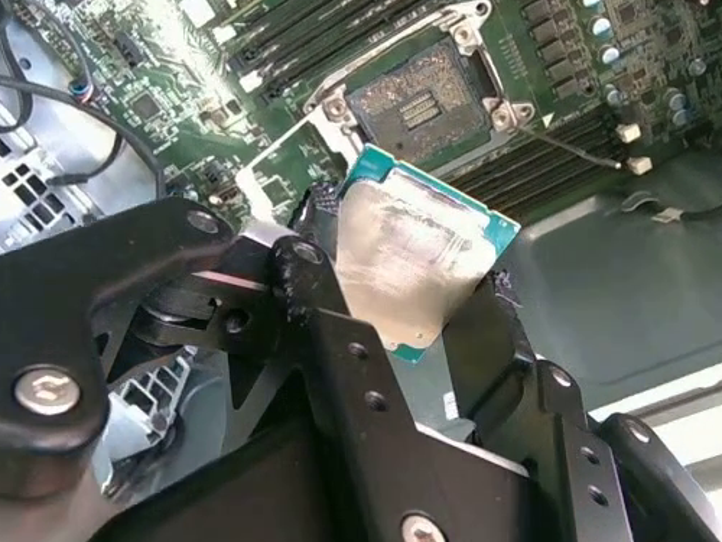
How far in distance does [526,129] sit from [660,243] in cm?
8.8

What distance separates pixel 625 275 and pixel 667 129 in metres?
0.090

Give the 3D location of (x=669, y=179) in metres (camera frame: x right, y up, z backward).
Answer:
(0.161, 0.048, -0.298)

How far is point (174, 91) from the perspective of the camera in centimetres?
29.5

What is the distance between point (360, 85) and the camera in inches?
11.37

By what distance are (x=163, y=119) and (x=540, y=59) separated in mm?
193

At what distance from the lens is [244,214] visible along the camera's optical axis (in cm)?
33.2

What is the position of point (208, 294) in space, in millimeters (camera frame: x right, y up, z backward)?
(-27, -4, -102)

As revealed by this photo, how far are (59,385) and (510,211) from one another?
0.291 metres

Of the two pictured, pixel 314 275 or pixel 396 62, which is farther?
pixel 396 62

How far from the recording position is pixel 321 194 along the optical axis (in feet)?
0.443

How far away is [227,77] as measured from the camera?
11.44 inches

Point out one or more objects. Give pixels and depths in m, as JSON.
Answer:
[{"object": "cpu", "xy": [405, 260], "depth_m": 0.145}]

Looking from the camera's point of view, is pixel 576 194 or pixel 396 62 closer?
pixel 396 62

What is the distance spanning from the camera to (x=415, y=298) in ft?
0.495

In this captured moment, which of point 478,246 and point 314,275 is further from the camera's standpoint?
point 478,246

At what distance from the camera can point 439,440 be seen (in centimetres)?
8.7

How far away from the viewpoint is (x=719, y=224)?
10.16 inches
